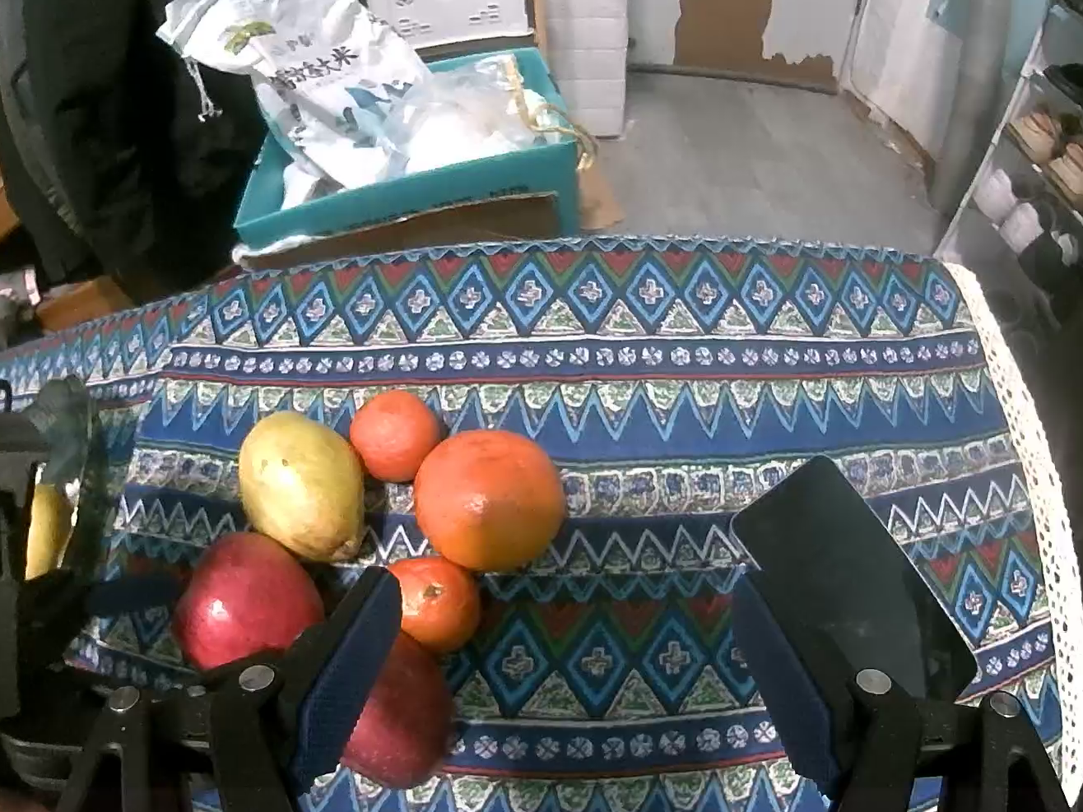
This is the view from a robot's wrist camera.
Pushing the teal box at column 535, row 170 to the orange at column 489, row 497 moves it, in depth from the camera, closer
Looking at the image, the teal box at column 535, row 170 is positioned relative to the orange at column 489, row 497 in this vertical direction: up.
